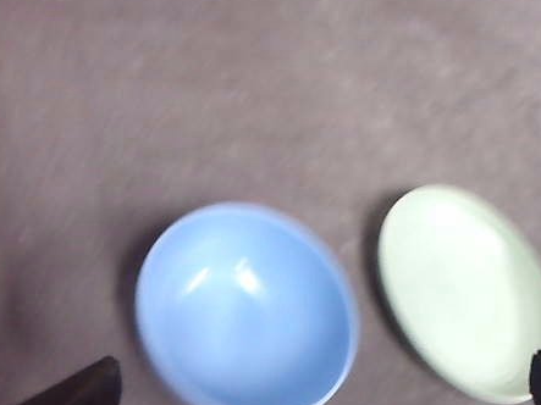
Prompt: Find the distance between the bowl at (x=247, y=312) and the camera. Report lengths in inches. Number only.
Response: 14.7

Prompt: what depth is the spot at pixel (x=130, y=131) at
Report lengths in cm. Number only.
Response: 41.5

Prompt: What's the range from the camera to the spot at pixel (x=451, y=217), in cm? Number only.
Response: 51.3

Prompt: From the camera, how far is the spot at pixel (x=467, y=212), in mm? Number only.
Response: 519

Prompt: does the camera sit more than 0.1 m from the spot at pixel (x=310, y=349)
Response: Yes

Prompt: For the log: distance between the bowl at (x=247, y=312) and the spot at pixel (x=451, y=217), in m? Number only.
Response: 0.241

